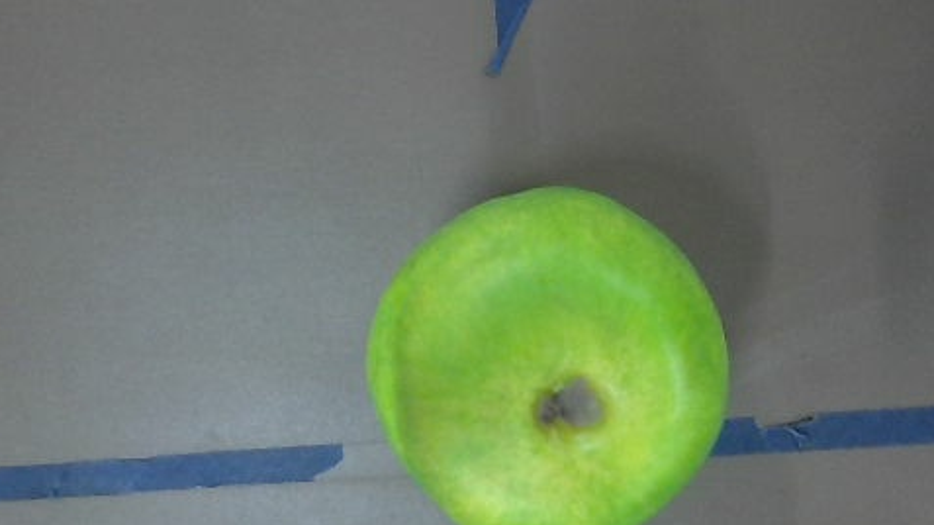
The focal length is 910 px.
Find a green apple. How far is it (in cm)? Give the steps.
Location: (545, 359)
Edges: (424, 243), (675, 494)
Apparent size = sqrt((675 - 424)^2 + (494 - 243)^2) = 355 px
Actual size ≈ 7.5 cm
Depth = focal length * actual size / apparent size = 910 * 7.5 / 355 = 19.2 cm
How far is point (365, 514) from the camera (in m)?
0.246
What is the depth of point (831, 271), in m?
0.229
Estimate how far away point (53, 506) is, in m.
0.253
